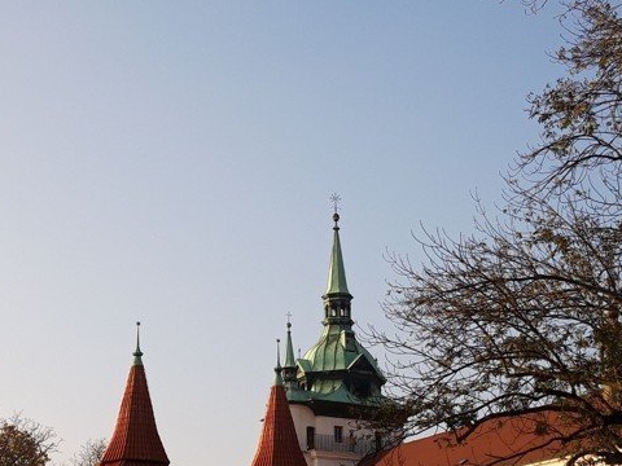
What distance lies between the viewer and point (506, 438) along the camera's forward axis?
190 feet

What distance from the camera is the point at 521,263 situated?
15605 millimetres

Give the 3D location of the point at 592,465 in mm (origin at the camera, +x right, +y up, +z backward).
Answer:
(3675, -3030, -15765)

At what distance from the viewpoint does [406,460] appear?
67816mm

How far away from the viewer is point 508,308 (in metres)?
15.2

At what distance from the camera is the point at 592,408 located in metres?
14.9

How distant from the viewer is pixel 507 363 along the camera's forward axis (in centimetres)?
1500

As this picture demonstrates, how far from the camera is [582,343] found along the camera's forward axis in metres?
15.1

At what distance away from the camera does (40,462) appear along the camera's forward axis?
168 ft

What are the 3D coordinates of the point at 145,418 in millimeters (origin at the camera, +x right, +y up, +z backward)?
(-5398, -6111, -40513)

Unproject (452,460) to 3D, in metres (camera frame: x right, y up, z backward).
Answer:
(6.45, -10.34, -55.31)

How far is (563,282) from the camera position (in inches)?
603
